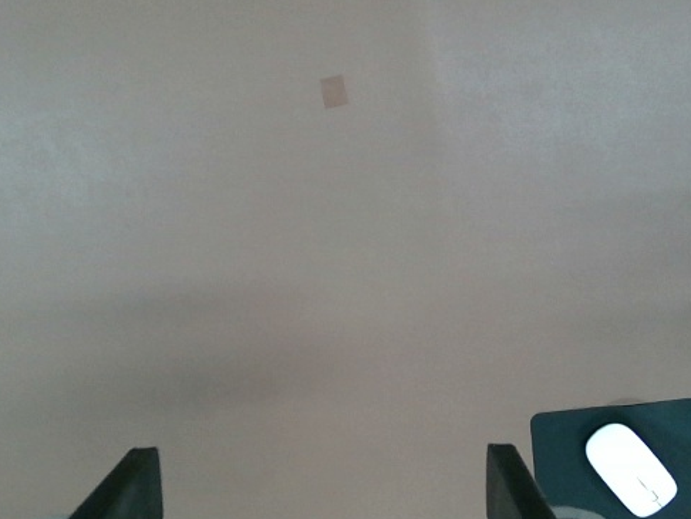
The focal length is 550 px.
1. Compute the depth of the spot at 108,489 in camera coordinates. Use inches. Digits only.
5.0
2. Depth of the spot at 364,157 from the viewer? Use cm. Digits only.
55.0
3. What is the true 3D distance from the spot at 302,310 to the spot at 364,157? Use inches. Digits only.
6.7
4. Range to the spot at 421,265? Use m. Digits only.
0.563
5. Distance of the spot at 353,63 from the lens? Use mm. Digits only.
537
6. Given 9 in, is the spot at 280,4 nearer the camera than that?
No
